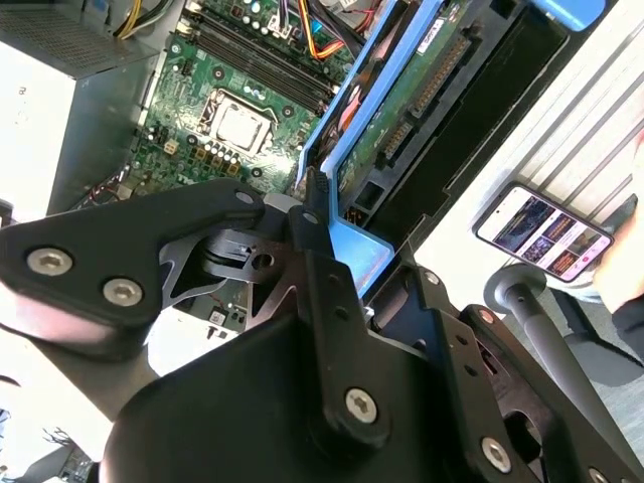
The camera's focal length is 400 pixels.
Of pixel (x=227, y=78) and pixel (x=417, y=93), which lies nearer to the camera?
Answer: pixel (x=417, y=93)
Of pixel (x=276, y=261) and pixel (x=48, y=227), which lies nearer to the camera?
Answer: pixel (x=48, y=227)
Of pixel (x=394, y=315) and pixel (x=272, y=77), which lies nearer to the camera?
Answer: pixel (x=394, y=315)
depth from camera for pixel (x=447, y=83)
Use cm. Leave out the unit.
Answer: 12.0
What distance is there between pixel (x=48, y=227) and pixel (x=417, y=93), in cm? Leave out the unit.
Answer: 10.3
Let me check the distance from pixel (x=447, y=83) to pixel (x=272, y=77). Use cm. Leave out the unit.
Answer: 29.2
